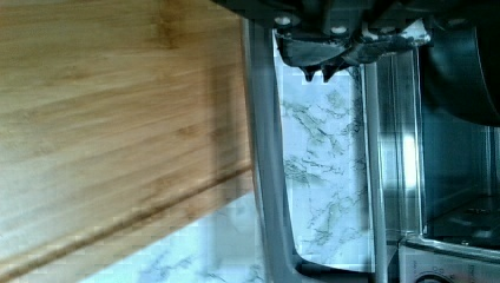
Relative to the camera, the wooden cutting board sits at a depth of 7.2 in.
